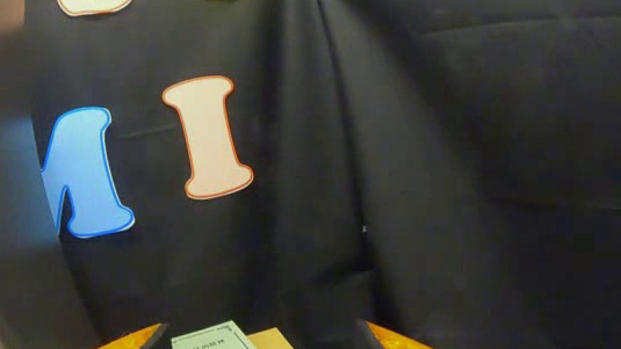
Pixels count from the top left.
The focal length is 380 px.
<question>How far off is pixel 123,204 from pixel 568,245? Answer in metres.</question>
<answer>0.874</answer>
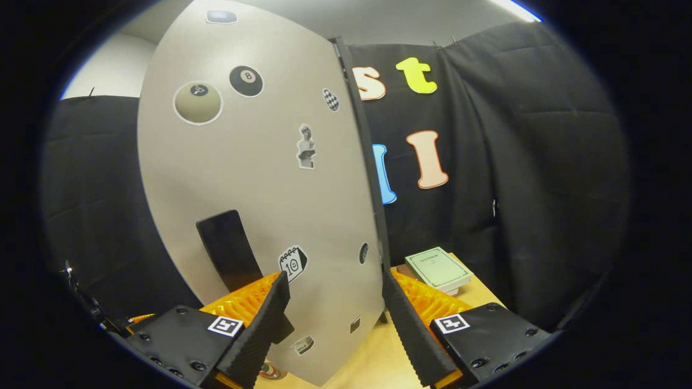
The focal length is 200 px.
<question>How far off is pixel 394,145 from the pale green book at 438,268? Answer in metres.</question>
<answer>0.614</answer>
